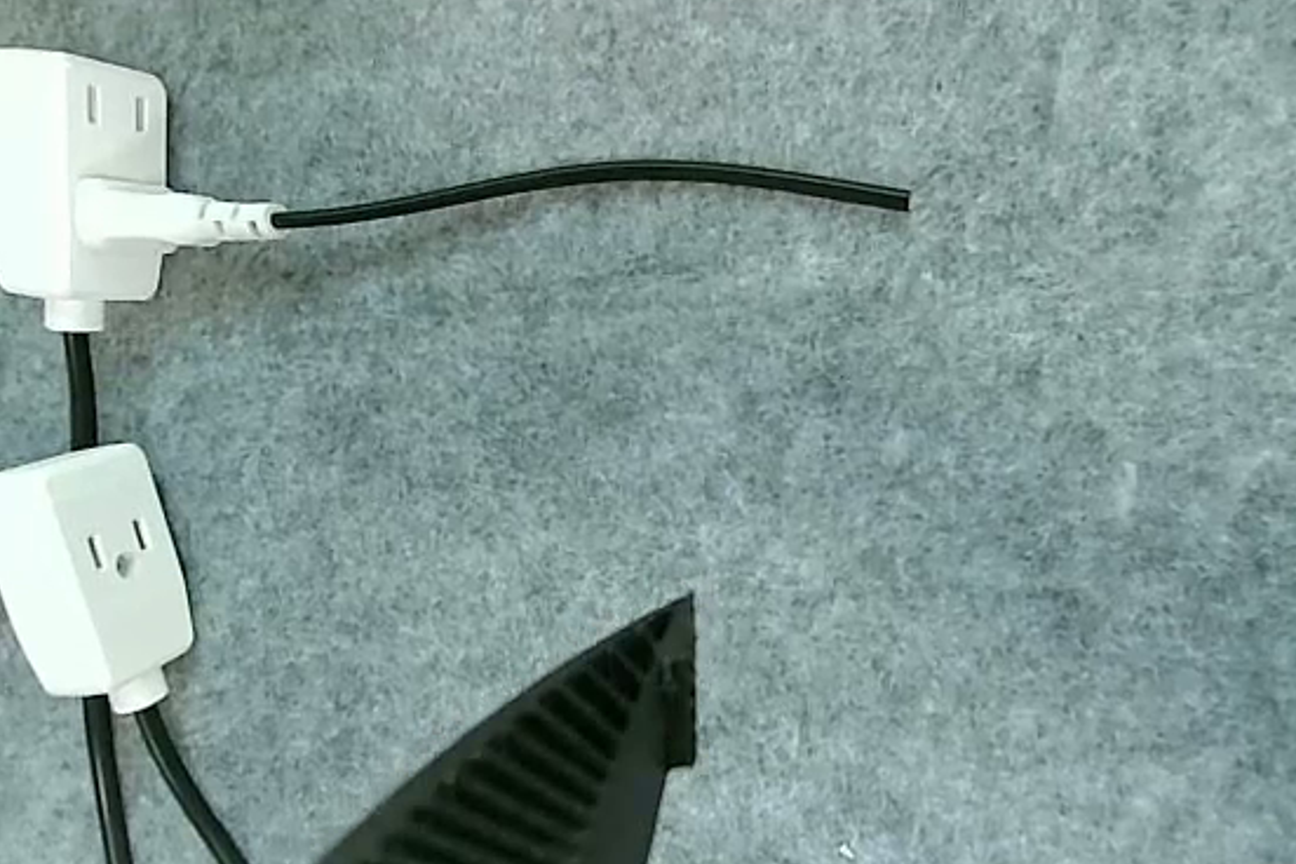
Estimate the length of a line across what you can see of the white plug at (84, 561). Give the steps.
True size ≈ 5.7 cm
Opposite edges: (57, 459), (126, 713)
Size in the image = √((126 − 57)² + (713 − 459)²) = 263 px
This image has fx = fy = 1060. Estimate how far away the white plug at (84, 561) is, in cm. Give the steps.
Distance from the camera = focal length × true size ÷ size in the image = 1060 × 5.7 ÷ 263 = 23.0 cm
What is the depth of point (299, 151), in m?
0.226
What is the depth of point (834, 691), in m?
0.205
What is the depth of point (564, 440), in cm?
21.6
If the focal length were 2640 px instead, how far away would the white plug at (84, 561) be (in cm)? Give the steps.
Distance from the camera = focal length × true size ÷ size in the image = 2640 × 5.7 ÷ 263 = 57.2 cm
